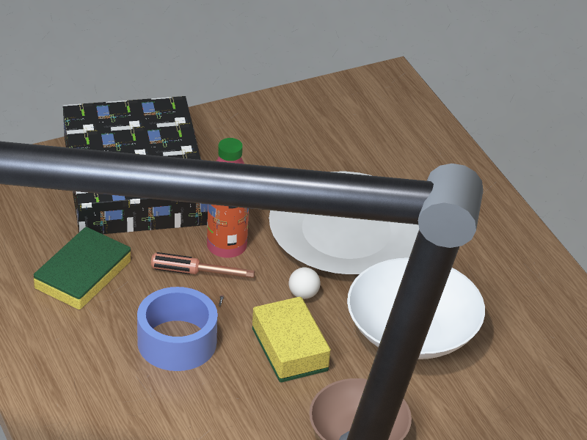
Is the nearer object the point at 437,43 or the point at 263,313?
the point at 263,313

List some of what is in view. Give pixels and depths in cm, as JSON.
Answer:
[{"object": "ball", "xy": [304, 283], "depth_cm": 217.0}]

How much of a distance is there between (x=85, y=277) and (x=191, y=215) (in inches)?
7.15

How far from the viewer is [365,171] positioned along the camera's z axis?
2.395 meters

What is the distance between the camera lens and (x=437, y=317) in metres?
2.178

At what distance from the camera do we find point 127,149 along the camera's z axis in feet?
7.596

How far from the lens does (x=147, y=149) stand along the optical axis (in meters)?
2.319

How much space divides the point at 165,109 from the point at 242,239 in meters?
0.254

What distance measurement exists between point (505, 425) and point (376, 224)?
0.376 m

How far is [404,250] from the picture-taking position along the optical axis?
2255mm

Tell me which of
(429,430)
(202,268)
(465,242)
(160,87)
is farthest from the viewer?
(160,87)

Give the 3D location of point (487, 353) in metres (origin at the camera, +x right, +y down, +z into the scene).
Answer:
(0.239, 0.164, 2.142)

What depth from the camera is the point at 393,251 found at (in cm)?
225.8

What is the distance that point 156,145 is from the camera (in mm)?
2325

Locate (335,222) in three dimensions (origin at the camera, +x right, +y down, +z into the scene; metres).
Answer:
(0.056, 0.003, 2.305)

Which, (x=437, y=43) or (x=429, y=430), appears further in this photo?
(x=437, y=43)

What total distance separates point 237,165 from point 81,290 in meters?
0.604

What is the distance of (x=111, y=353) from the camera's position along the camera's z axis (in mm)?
2108
